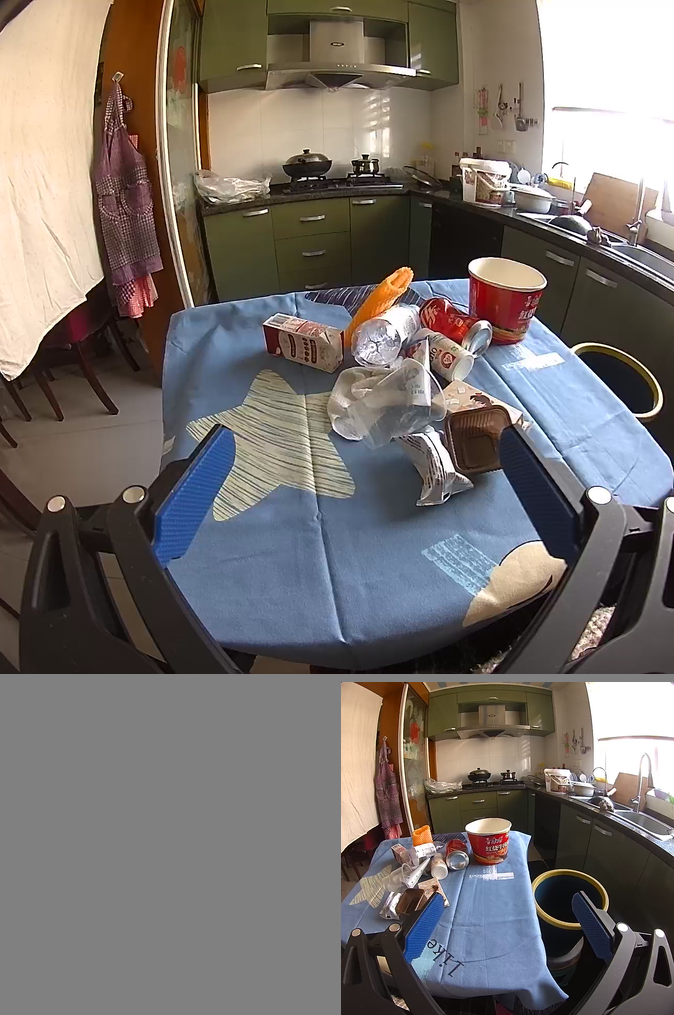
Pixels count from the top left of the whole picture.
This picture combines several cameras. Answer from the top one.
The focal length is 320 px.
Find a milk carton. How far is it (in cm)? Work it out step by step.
Position in the image: (304, 342)
Opposite edges: (297, 363), (309, 320)
Apparent span = √((309 − 297)² + (363 − 320)²) = 45 px
Actual span ≈ 6.4 cm
Distance = focal length × actual span ÷ apparent span = 320 × 6.4 ÷ 45 = 45.5 cm
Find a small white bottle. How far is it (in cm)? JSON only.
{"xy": [449, 355], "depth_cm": 39.2}
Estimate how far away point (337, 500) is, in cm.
26.9
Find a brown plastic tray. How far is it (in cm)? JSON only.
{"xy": [475, 441], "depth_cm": 30.0}
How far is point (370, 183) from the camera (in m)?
1.914
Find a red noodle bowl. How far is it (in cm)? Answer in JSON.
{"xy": [506, 301], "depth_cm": 43.7}
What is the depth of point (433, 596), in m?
0.185
